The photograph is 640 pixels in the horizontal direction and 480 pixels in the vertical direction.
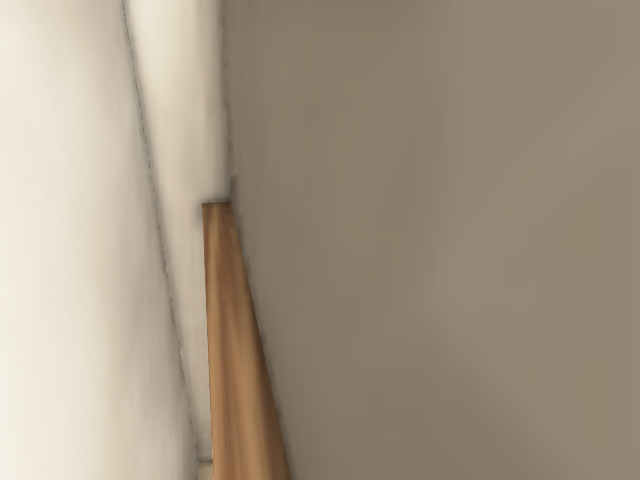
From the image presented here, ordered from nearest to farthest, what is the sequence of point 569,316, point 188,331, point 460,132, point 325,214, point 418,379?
point 569,316 → point 460,132 → point 418,379 → point 325,214 → point 188,331

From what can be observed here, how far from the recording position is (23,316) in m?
0.255

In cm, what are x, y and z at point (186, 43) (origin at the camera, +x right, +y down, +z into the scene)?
(-30.4, -44.8, 77.5)

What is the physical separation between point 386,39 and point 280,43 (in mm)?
174

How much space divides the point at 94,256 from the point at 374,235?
412 mm

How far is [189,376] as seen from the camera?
4.190ft

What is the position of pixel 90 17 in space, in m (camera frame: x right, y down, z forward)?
(-0.325, -0.315, 0.481)

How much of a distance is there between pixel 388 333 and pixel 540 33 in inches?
3.98

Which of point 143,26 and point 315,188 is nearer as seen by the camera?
point 315,188

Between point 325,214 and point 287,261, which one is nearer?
point 325,214

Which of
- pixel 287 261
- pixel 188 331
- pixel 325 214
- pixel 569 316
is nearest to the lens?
pixel 569 316

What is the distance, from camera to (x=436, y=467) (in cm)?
10.7

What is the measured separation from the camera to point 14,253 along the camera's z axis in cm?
25.0

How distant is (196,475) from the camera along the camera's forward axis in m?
1.430

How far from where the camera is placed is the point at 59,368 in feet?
0.999

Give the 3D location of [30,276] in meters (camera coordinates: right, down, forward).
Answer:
(-0.229, 0.029, 0.269)

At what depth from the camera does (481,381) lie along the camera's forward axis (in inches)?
3.36

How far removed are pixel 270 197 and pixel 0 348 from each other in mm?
236

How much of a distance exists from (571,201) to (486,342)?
0.039m

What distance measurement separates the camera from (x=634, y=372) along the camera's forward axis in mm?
53

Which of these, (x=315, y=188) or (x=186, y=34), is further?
(x=186, y=34)

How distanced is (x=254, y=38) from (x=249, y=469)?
1.545 ft

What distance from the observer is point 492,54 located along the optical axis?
0.244 feet
